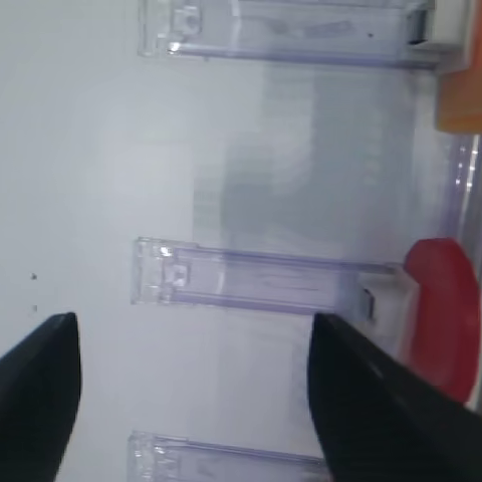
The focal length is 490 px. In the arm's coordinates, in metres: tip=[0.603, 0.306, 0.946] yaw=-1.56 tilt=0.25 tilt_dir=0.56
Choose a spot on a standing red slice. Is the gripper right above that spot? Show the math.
Standing red slice: at (447, 312)
Where the gripper would land: (226, 221)
Gap right in the image ≈ 0.094 m
Gap up in the image ≈ -0.023 m
Image right, in the arm's axes = (cos(yaw), sin(yaw)) = (cos(-1.56), sin(-1.56)) = (0.011, -1.000)
Image up, in the arm's axes = (-sin(yaw), cos(yaw)) = (1.000, 0.011)
Move = gap right × image right + gap up × image up = 0.094 × (0.011, -1.000) + (-0.023) × (1.000, 0.011) = (-0.022, -0.094) m
Target = tip + move = (0.603, 0.306) + (-0.022, -0.094) = (0.581, 0.212) m
Length of the move = √((-0.022)² + (-0.094)²) = 0.097 m
Lined up (within 0.02 m)? 0.097 ≥ 0.02, so no
